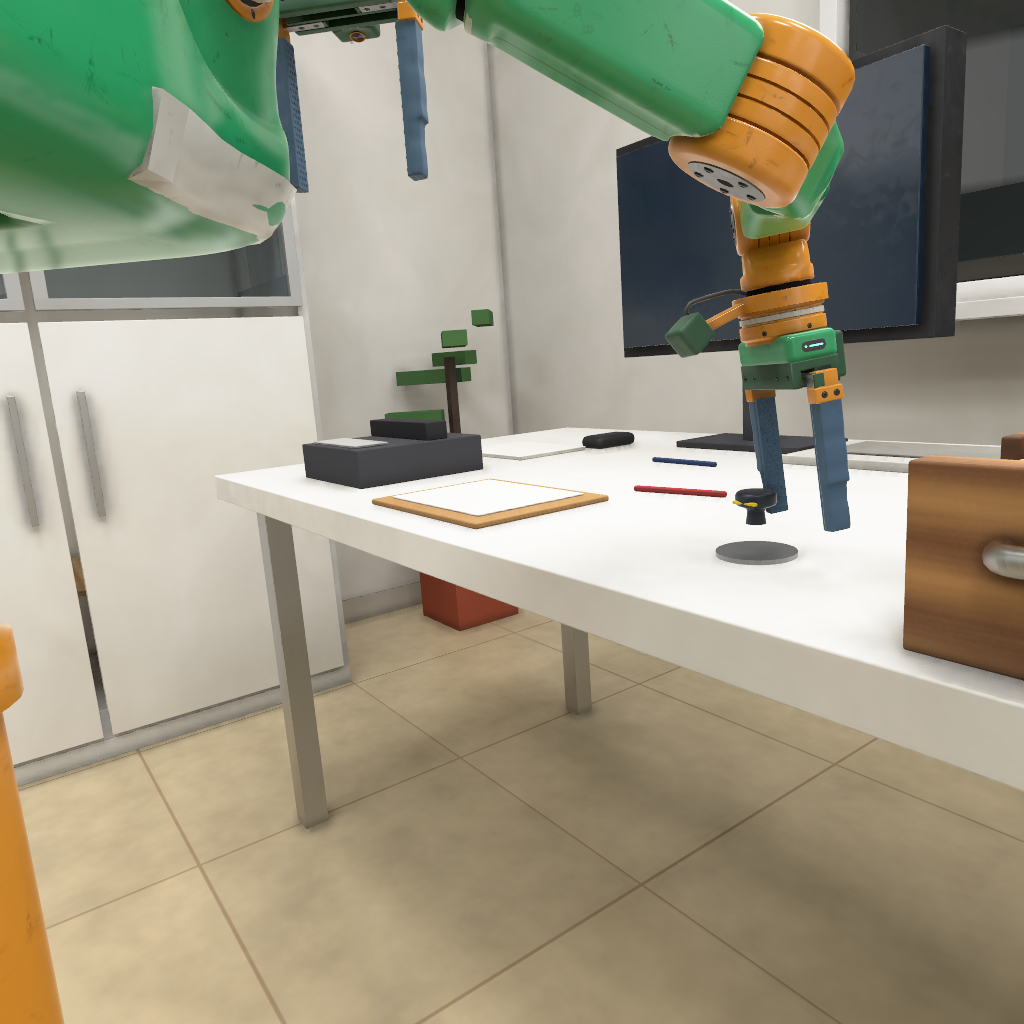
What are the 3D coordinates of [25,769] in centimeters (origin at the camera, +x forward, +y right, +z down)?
(184.4, -117.0, 61.9)

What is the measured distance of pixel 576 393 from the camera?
2.862 m

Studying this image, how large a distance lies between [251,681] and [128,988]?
0.987m

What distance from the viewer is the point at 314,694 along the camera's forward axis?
2254mm

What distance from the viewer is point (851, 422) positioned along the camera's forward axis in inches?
78.85

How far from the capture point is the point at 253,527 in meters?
2.091

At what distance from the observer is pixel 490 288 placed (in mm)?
3079

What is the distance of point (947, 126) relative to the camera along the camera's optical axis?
1.031 m

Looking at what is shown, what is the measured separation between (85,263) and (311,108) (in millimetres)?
2549

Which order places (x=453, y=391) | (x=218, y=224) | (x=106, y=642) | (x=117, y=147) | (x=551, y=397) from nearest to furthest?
(x=117, y=147)
(x=218, y=224)
(x=106, y=642)
(x=453, y=391)
(x=551, y=397)

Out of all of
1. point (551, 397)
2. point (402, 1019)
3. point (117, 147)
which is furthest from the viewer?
point (551, 397)

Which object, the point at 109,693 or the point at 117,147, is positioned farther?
the point at 109,693

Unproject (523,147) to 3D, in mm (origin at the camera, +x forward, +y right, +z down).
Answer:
(2871, 43, -1365)

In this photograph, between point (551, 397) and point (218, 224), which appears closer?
point (218, 224)

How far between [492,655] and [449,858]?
102.0 centimetres

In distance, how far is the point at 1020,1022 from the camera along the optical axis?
103.2cm

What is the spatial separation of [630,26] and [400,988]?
126.5cm

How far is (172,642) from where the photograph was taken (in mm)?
2001

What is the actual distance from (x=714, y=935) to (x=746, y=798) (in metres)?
0.407

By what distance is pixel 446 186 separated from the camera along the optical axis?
291.1 cm

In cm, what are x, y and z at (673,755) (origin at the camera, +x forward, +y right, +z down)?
(177.4, 37.4, 56.4)

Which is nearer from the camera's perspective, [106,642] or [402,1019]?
[402,1019]

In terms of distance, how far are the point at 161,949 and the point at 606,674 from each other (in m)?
1.324
